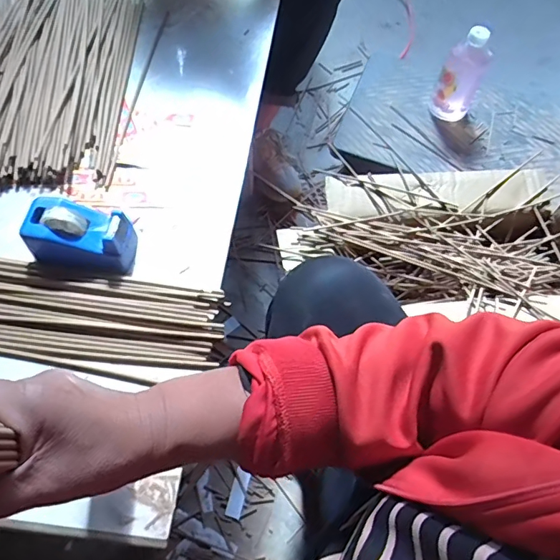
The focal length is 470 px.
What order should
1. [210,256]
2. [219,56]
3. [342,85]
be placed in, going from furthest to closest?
[342,85] > [219,56] > [210,256]

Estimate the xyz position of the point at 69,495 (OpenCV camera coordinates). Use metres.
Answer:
(-0.108, 0.110, 0.241)

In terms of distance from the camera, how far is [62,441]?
23.8 centimetres

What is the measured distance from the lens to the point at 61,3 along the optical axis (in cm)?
69.3

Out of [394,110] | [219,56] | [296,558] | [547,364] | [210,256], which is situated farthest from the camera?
[394,110]

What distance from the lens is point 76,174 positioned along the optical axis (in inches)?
21.74

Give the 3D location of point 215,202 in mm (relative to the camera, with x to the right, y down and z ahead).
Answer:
(-75, -90, 544)

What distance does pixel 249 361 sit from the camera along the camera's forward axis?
0.999ft

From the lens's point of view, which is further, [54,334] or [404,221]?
[404,221]

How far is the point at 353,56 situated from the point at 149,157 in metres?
1.027

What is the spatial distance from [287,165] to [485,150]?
446mm

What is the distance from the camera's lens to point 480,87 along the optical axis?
1127 millimetres

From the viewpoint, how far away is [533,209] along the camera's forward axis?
32.72 inches

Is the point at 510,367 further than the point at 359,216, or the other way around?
the point at 359,216

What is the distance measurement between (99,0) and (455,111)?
2.589ft

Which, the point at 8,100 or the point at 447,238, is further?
the point at 447,238

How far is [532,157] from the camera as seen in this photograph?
105.5cm

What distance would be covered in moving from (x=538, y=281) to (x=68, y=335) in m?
0.697

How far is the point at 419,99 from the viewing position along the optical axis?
1.133 metres

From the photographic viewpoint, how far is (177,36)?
0.689 metres

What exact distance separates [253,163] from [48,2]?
471mm

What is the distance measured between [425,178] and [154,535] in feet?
2.294

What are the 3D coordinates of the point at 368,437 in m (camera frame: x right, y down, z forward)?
(0.053, 0.096, 0.286)
